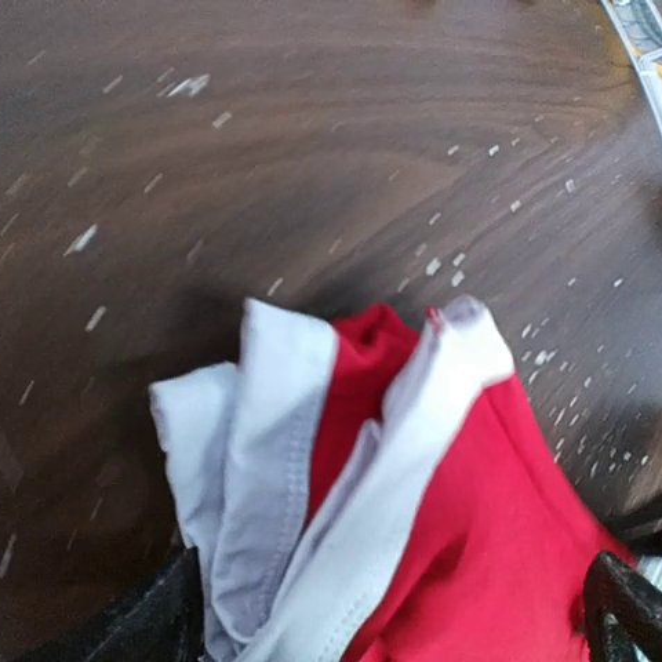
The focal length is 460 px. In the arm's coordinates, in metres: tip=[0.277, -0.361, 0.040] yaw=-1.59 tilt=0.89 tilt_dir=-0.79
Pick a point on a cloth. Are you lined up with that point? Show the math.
Cloth: at (371, 589)
Where the gripper would land, going straight down: (386, 578)
Offset right in the image ≈ -0.004 m
Offset up in the image ≈ -0.002 m
Image right, in the arm's axes = (cos(yaw), sin(yaw)) = (cos(-1.59), sin(-1.59)) = (-0.019, -1.000)
Image up, in the arm's axes = (-sin(yaw), cos(yaw)) = (1.000, -0.019)
Move = offset right × image right + offset up × image up = -0.004 × (-0.019, -1.000) + (-0.002) × (1.000, -0.019) = (-0.002, 0.004) m
Target = tip + move = (0.277, -0.361) + (-0.002, 0.004) = (0.275, -0.357) m
Distance to move = √((-0.002)² + 0.004²) = 0.004 m
Lined up (within 0.02 m)? 0.004 < 0.02, so yes
